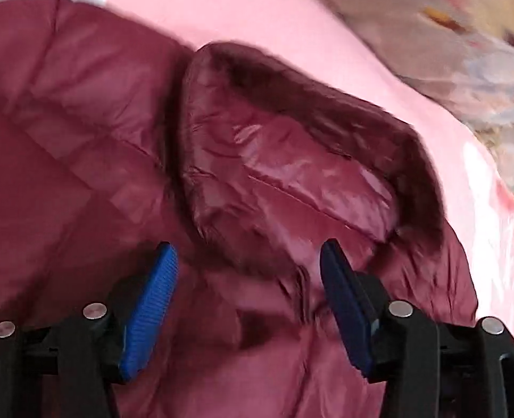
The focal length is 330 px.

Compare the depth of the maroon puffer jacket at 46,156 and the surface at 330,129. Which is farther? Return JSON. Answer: {"estimate": "surface at 330,129"}
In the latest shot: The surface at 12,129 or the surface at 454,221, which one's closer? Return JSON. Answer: {"estimate": "surface at 12,129"}
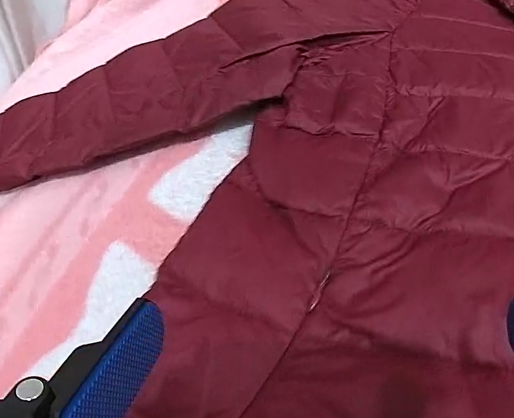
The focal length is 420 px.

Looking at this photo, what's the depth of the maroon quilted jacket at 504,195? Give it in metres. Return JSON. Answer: {"estimate_m": 0.190}
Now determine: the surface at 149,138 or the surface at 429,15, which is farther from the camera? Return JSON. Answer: {"estimate": "surface at 429,15"}
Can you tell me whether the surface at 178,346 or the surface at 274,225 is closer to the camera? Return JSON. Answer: {"estimate": "surface at 178,346"}
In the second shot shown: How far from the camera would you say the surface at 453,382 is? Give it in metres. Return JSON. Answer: {"estimate_m": 0.137}
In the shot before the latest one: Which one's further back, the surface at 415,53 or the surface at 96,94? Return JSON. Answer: {"estimate": "surface at 415,53"}
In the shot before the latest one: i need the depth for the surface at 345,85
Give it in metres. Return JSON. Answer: {"estimate_m": 0.270}
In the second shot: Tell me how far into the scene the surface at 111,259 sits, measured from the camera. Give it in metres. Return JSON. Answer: {"estimate_m": 0.239}
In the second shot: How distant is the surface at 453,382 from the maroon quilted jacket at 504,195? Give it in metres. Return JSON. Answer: {"estimate_m": 0.106}
